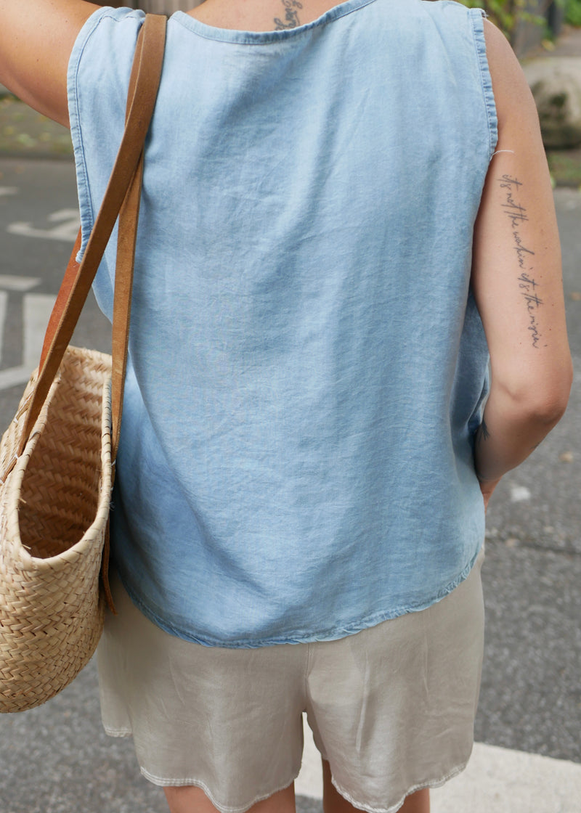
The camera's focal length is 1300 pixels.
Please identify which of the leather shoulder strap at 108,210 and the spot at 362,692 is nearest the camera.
the leather shoulder strap at 108,210
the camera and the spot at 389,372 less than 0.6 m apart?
no
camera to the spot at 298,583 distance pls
about 1.42 m
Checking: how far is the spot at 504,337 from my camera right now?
about 1.37 m
